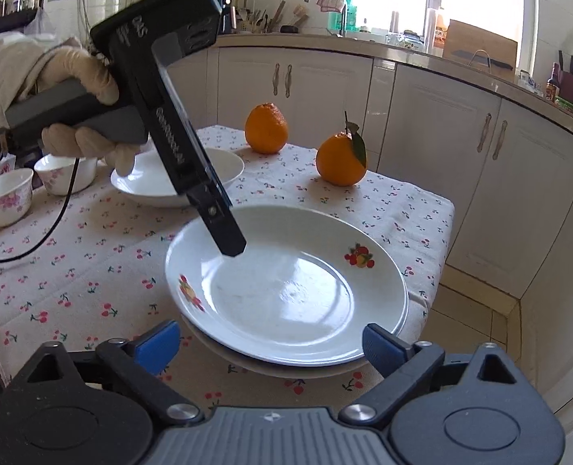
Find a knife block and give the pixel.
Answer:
(570, 86)

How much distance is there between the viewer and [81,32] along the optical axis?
1198 millimetres

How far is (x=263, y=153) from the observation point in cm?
54.8

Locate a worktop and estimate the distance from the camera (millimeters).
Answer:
[463, 69], 730 millimeters

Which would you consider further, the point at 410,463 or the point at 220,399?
the point at 220,399

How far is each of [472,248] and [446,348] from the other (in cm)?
39.7

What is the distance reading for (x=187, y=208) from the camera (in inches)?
13.95

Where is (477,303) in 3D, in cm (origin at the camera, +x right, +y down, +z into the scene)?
(80.7, 27.8, 104.8)

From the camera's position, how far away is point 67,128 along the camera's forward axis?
0.17 meters

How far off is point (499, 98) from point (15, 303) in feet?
3.94

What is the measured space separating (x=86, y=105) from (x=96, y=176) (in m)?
0.31

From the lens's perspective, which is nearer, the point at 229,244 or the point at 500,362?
the point at 500,362

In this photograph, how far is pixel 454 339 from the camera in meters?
0.89

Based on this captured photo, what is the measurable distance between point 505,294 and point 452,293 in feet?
0.79

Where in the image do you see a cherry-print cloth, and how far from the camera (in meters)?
(93,261), 0.255 meters

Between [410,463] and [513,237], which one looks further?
[513,237]

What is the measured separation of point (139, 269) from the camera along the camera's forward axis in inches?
10.01

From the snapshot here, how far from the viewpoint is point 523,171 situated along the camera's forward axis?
0.77m

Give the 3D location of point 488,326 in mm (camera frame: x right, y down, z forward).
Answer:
(801, 349, 941)

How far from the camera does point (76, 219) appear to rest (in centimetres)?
31.6
